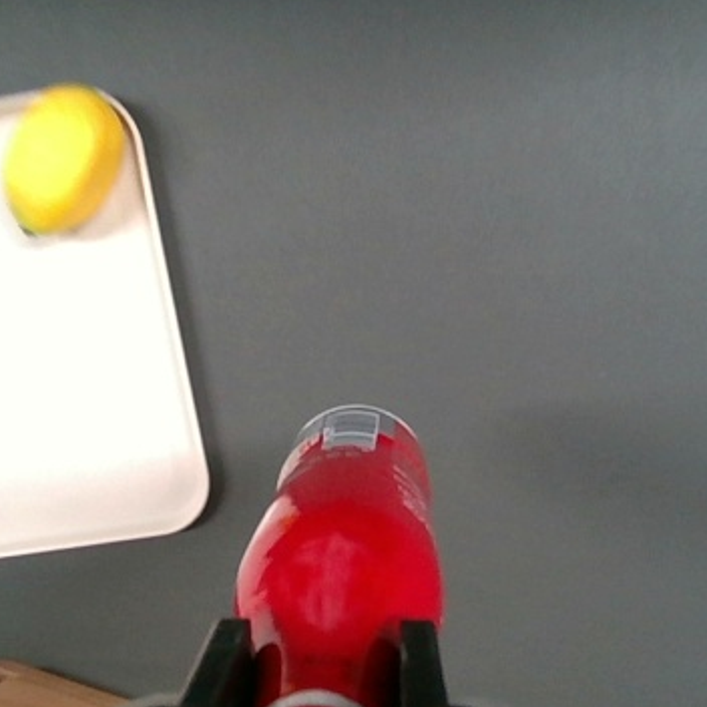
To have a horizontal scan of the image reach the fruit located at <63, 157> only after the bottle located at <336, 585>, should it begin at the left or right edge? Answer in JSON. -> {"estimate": "right"}
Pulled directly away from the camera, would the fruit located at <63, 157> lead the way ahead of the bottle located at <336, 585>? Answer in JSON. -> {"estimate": "yes"}
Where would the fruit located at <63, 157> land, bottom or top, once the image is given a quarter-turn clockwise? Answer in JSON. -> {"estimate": "top"}
